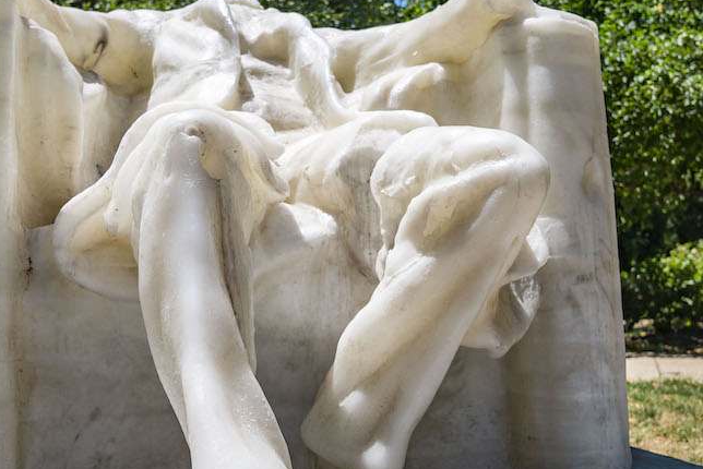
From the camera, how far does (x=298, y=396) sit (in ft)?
9.25

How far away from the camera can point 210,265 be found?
210 cm

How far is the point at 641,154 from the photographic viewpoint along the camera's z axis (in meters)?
10.6

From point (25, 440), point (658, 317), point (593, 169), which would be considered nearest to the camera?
point (25, 440)

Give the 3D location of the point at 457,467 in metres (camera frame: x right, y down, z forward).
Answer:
(0.33, 0.73, 3.01)

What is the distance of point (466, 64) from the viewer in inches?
131

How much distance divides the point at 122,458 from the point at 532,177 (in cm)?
138

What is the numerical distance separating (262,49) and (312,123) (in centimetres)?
41

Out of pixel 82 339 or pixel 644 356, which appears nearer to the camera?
pixel 82 339

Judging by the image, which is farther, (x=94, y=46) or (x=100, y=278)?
(x=94, y=46)

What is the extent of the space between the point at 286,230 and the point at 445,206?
53 centimetres

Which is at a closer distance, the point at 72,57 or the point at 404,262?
the point at 404,262

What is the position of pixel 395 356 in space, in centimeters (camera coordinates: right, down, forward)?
(11, 31, 243)

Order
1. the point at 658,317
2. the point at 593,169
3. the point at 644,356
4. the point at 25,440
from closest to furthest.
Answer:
the point at 25,440 < the point at 593,169 < the point at 644,356 < the point at 658,317

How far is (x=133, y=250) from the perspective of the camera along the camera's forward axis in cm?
244

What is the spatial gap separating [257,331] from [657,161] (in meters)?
8.98

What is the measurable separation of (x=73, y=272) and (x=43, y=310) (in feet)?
0.65

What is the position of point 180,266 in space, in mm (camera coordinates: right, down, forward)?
(-375, 71, 2093)

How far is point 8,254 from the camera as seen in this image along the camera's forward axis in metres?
2.60

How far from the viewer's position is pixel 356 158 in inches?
110

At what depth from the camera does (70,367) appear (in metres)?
2.69

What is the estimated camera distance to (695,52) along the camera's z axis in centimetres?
1000

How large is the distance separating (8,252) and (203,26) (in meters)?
1.24
